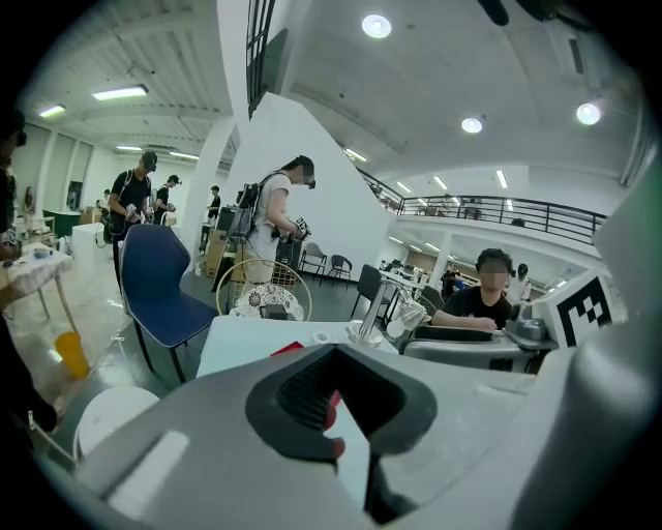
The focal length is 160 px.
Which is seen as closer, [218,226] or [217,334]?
[217,334]

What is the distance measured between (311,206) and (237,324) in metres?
2.92

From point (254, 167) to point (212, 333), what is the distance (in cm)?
304.7

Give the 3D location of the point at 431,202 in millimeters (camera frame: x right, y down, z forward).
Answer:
(3240, -2093, 4401)

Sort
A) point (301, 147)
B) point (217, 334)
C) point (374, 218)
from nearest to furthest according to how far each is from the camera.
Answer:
point (217, 334) < point (301, 147) < point (374, 218)

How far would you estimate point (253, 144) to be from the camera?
2.26 meters

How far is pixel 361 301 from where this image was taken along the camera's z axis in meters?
2.86

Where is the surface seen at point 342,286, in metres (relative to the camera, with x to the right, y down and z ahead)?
(0.229, 0.452, 3.484)

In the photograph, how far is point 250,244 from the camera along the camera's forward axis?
1024 mm

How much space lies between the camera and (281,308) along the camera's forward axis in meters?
0.79

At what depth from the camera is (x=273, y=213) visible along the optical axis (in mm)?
929

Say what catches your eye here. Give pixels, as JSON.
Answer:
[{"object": "tray", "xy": [290, 350]}]

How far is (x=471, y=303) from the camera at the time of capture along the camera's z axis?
0.75 metres

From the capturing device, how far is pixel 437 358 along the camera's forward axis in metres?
0.09

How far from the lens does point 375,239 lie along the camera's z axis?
12.674 feet

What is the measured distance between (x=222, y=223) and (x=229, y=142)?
1.97m

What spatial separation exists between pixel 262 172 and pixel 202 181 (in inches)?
45.26

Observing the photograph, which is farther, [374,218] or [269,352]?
[374,218]
